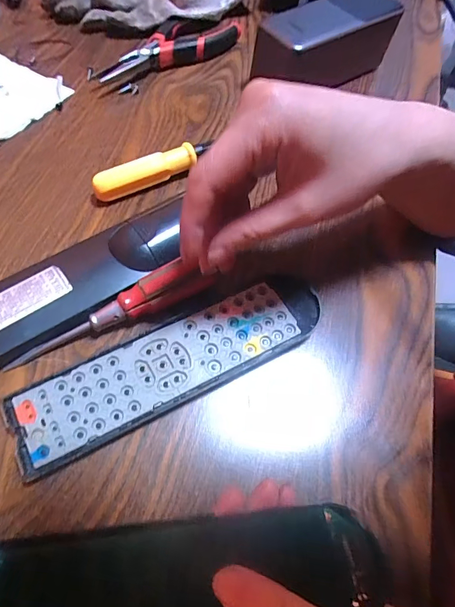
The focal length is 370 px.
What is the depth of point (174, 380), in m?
0.218
